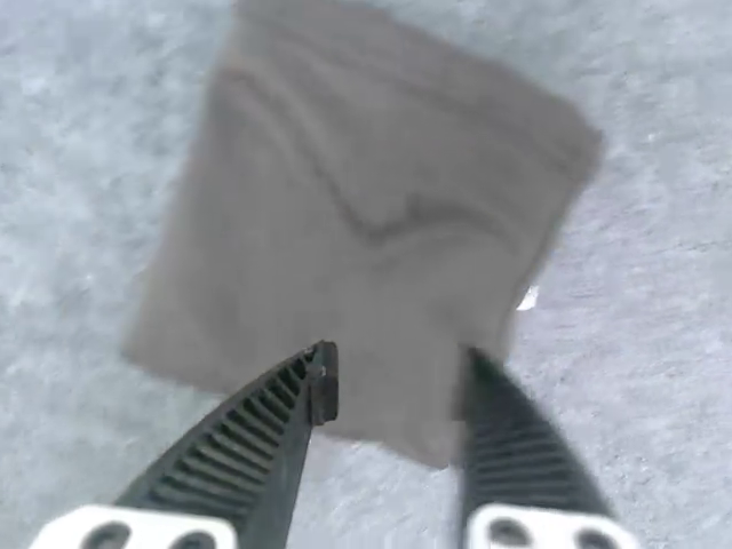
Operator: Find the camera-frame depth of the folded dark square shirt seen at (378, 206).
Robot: That's 26.1 centimeters.
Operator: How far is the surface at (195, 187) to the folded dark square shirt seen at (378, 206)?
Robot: Just about 8.8 centimeters.
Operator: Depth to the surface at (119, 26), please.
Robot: Roughly 22.5 centimeters.
